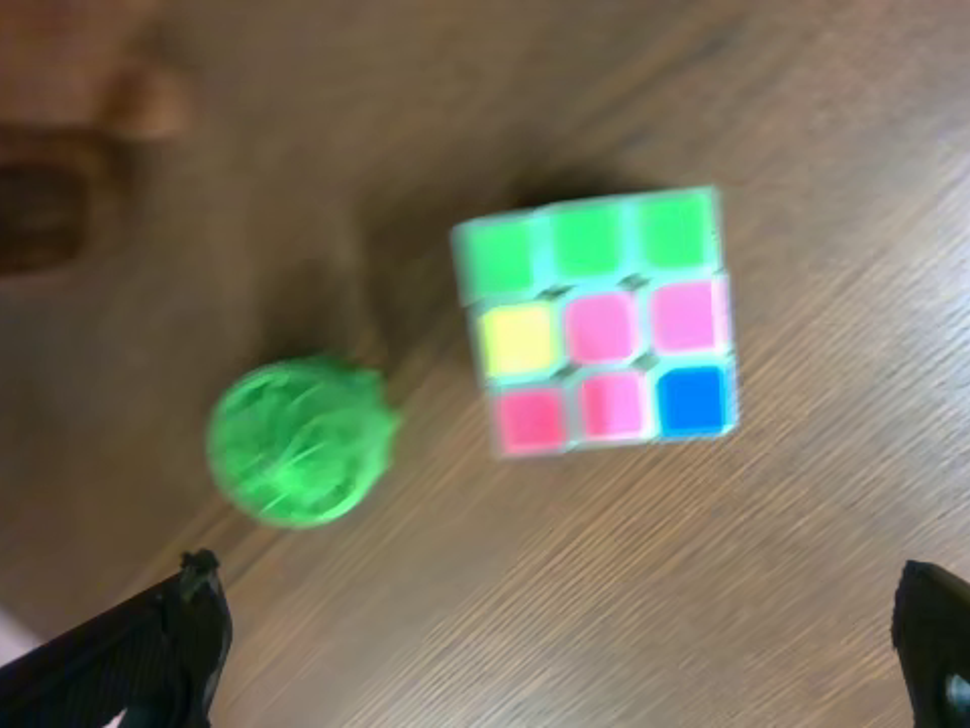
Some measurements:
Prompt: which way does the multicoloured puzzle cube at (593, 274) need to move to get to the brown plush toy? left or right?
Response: left

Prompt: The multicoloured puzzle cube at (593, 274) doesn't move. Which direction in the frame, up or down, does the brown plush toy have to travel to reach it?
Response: down

